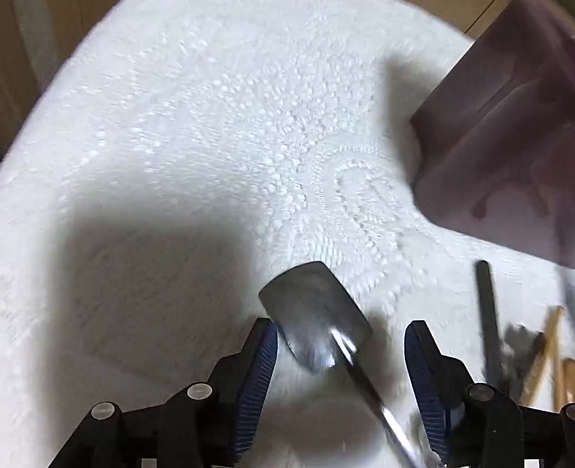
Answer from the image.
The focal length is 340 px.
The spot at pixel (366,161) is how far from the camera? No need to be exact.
From where the picture was taken, the spot at pixel (366,161) is about 16 centimeters away.
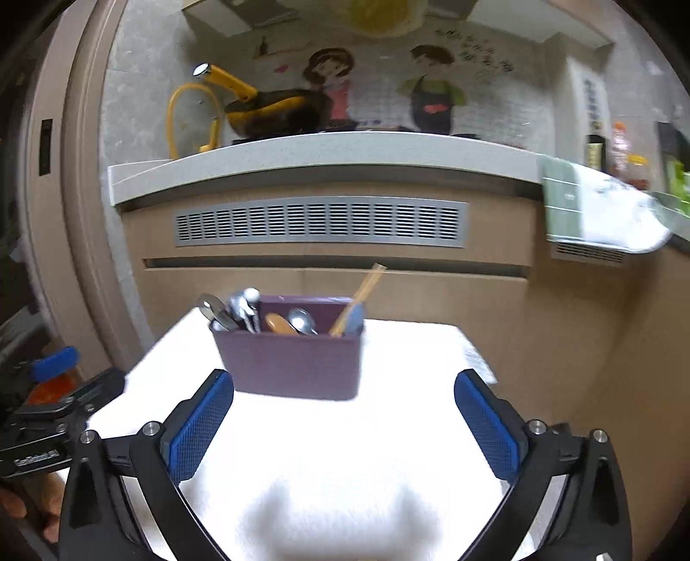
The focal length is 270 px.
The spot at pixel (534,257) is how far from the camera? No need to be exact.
From where the picture was taken, the spot at pixel (534,257) is about 41 centimeters away.
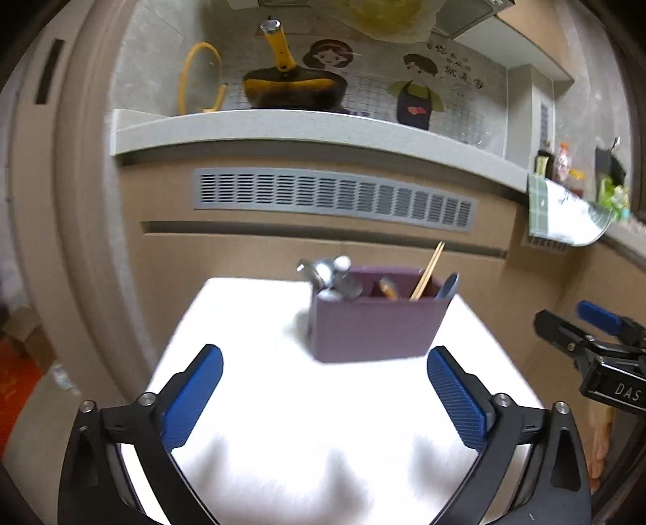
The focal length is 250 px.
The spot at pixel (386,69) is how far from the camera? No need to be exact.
From where the picture was taken, the spot at pixel (386,69) is about 75 centimeters away.
